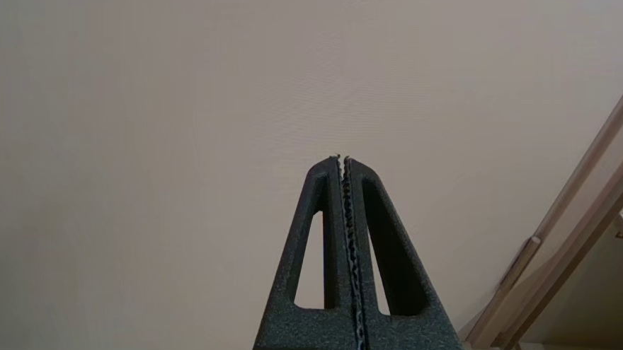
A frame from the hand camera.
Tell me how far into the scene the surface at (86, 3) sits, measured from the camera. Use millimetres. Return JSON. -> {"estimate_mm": 398}
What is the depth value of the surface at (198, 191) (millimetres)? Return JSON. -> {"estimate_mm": 548}
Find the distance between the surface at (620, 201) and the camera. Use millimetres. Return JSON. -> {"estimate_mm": 628}
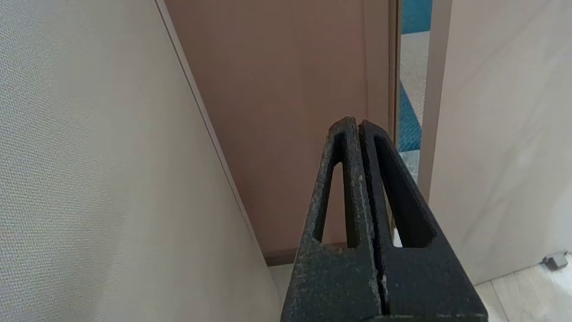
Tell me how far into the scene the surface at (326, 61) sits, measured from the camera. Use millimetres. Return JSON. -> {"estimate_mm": 693}
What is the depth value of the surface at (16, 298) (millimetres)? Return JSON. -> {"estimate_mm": 237}
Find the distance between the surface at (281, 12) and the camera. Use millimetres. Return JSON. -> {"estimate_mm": 629}
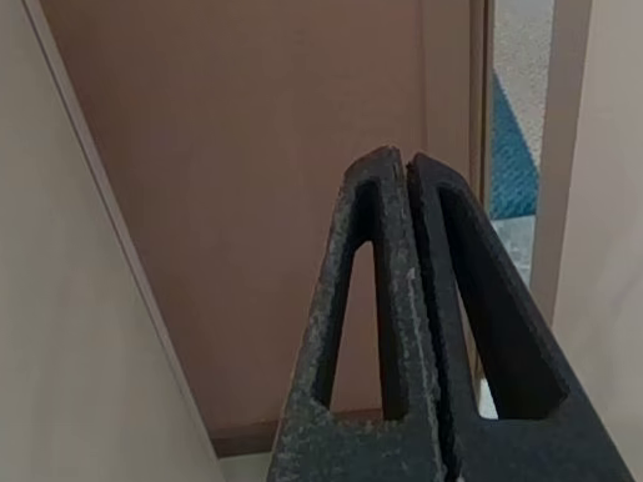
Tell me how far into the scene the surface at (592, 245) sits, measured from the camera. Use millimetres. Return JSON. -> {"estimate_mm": 607}
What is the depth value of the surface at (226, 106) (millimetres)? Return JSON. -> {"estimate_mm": 731}
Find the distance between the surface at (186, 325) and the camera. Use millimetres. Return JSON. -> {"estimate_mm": 921}
